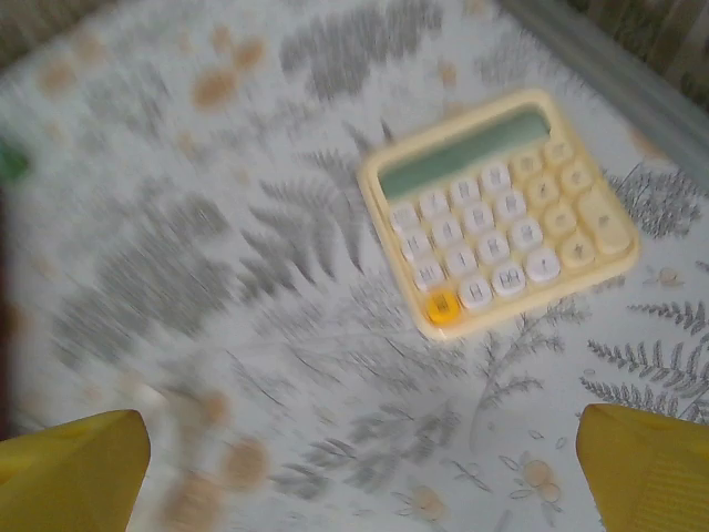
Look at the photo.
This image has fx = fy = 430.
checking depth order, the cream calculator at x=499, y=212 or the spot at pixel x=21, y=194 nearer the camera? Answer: The nearer one is the cream calculator at x=499, y=212.
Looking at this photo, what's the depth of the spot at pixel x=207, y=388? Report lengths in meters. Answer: 0.269m.
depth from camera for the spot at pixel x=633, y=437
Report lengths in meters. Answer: The camera is 0.076m from the spot at pixel x=633, y=437.
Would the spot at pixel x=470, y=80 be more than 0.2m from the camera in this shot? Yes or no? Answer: yes
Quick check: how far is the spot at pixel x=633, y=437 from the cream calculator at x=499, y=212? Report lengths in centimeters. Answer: That's roughly 17.3cm.
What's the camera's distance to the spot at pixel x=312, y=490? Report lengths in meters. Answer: About 0.235m.
